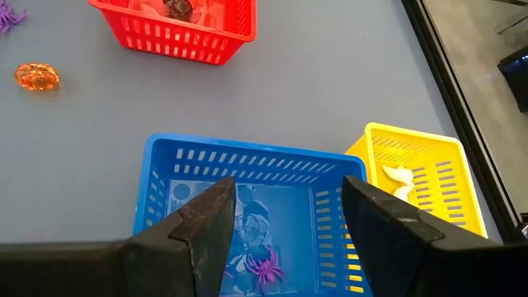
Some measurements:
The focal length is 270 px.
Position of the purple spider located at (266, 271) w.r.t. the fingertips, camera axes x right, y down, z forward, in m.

-0.007, 0.074, 0.091

